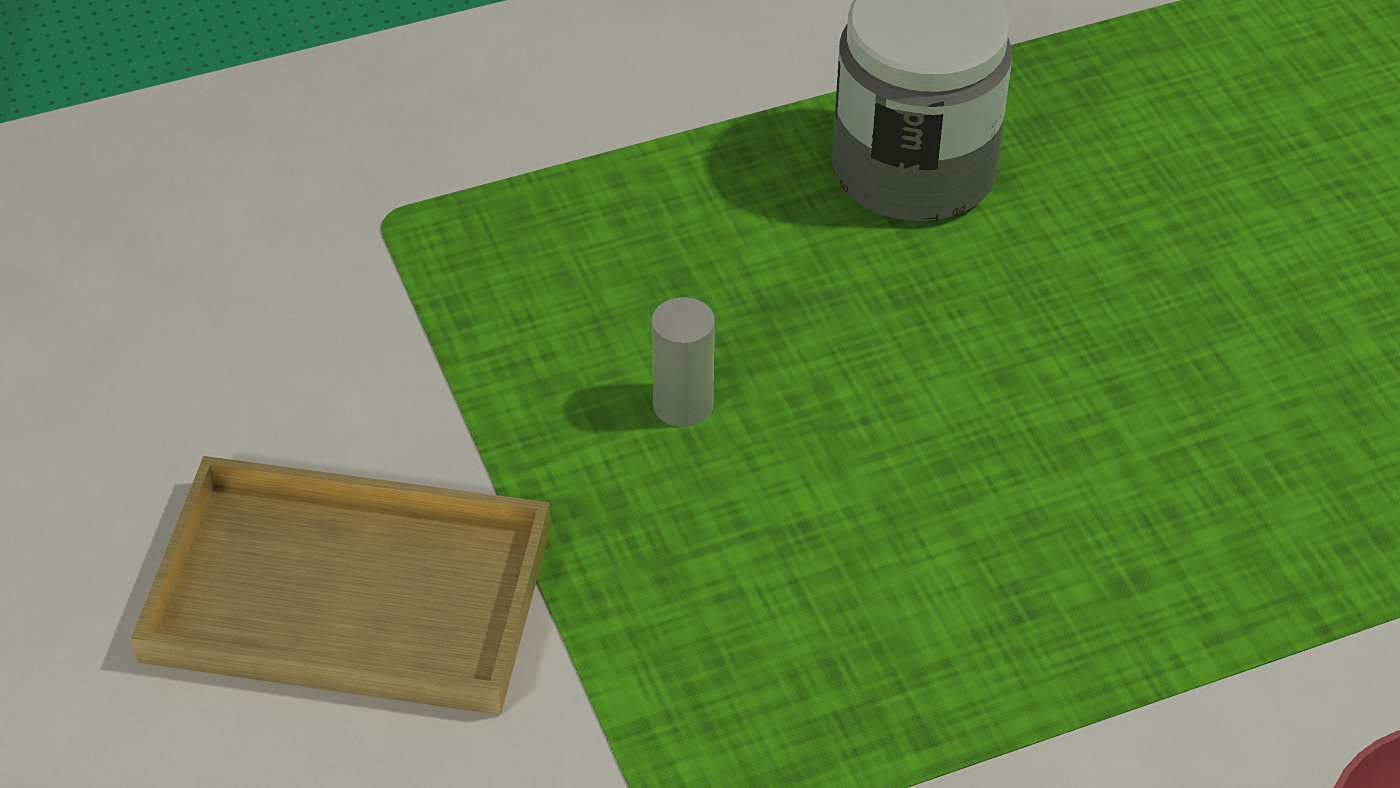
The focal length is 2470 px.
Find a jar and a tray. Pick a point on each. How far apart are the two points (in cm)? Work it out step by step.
Jar: pixel (921, 105), depth ~ 121.0 cm
Tray: pixel (346, 584), depth ~ 111.3 cm
Gap across the image ~ 35.1 cm
Depth gap = 121.0 - 111.3 = 9.7 cm
Total distance = sqrt(gap across the image**2 + depth gap**2) = sqrt(35.1**2 + 9.7**2) = 36.4 cm
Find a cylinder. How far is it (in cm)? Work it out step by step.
Pixel: (683, 361)
Edges: (653, 362), (713, 362)
Span in pixels = 713 - 653 = 60 px
True span ~ 2.8 cm
Depth = focal length * true span / span in pixels = 2470 * 2.8 / 60 = 115.3 cm
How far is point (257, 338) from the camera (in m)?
1.219
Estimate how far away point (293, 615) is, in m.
1.101
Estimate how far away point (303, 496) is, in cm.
114.6
